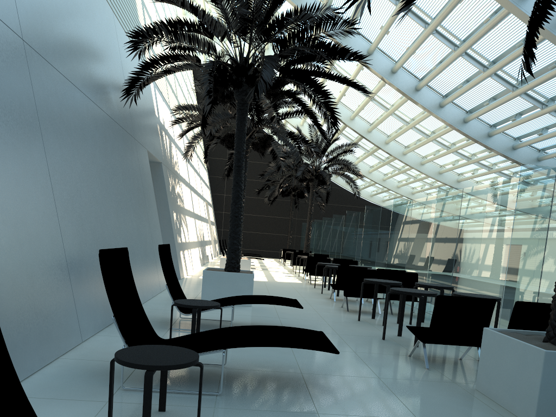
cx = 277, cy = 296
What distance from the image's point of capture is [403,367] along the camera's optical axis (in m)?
5.51

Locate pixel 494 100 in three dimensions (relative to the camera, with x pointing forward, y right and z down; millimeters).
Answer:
(14075, 6449, -5840)

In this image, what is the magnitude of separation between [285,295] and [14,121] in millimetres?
7873

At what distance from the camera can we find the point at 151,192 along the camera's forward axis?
10918mm

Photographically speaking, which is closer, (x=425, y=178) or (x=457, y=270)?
(x=457, y=270)

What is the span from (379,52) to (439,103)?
2554mm

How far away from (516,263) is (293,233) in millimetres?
28082

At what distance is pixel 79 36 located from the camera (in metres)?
7.01

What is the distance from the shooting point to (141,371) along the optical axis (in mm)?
4500

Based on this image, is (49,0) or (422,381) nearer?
(422,381)

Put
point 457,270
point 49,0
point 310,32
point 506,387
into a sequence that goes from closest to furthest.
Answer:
point 506,387
point 49,0
point 310,32
point 457,270

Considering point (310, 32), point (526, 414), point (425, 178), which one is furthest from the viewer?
point (425, 178)

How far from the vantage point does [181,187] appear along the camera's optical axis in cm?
1682

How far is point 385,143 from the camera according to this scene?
70.4 feet

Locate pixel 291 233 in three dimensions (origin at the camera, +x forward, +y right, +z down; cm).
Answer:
(3118, 88, -414)

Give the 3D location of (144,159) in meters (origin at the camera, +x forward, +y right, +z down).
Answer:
(10.65, -3.01, -3.09)

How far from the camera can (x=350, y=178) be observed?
74.9ft

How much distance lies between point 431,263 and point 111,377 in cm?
763

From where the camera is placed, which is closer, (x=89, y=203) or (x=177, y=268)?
(x=89, y=203)

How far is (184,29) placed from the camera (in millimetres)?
8219

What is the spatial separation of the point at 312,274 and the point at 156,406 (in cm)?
1179

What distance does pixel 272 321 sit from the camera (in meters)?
7.84

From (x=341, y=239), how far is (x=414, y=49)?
8.65 m
